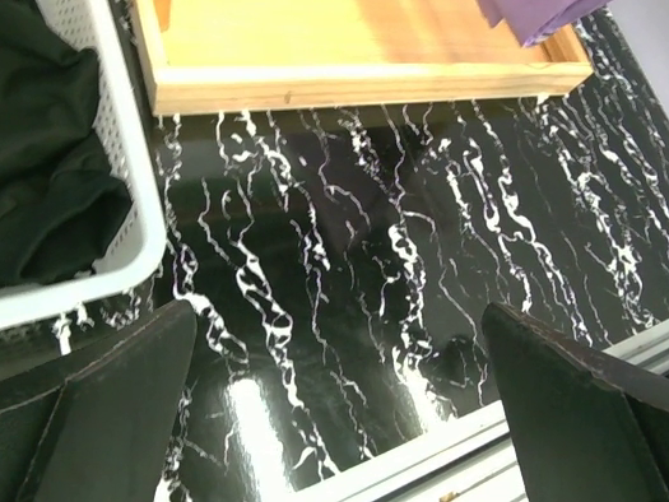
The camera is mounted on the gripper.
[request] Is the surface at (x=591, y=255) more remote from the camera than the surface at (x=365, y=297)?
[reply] Yes.
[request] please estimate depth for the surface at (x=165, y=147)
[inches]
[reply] The surface at (x=165, y=147) sits about 18.3 in away.
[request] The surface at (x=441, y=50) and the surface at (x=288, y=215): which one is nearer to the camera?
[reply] The surface at (x=288, y=215) is closest.
